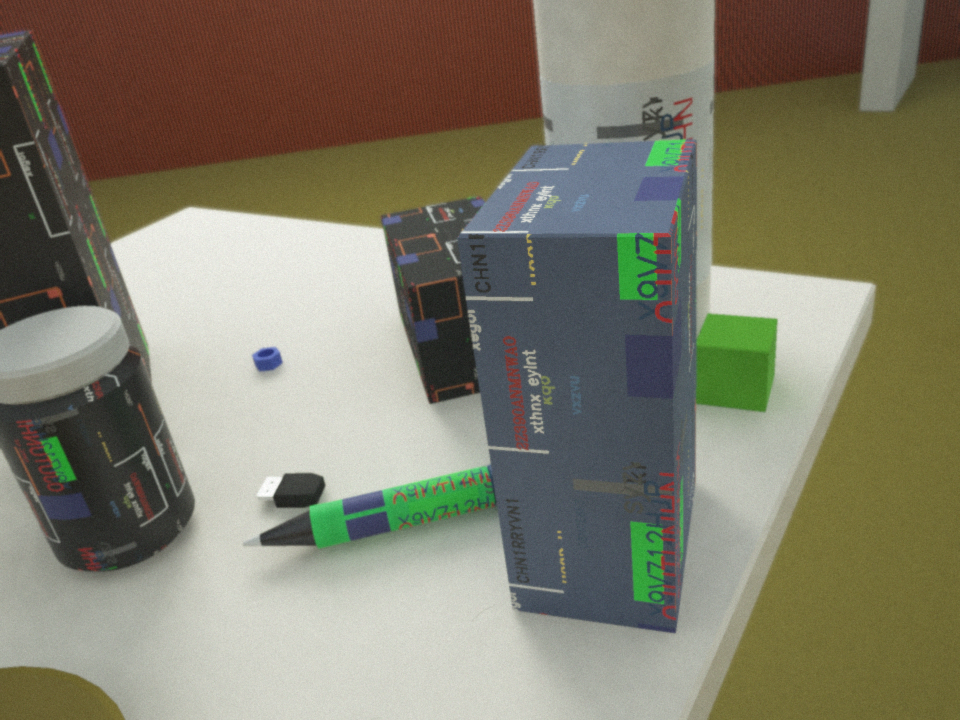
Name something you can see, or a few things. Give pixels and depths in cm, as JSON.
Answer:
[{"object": "plug", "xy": [293, 490], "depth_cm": 39.3}, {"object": "box", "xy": [590, 374], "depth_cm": 25.6}]

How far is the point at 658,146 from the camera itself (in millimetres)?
295

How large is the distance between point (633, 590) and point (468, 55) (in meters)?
3.38

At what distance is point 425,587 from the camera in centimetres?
33.9

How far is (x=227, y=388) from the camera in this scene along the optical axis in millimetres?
504

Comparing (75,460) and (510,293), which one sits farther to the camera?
(75,460)

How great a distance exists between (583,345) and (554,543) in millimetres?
84

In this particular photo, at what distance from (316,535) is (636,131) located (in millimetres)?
241

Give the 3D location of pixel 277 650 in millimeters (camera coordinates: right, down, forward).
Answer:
(-78, 112, 320)

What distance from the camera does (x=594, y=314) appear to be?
245 millimetres

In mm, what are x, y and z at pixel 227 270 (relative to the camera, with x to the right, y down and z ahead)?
(-205, -73, 674)

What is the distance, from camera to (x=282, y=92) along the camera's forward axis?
3440 millimetres

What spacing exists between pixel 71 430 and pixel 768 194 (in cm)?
239.6

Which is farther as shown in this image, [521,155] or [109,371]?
[521,155]

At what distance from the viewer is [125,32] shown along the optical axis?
10.812 feet

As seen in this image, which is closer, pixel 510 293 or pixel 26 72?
pixel 510 293

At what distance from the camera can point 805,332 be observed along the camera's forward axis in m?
0.47

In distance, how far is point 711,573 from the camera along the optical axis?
12.83 inches
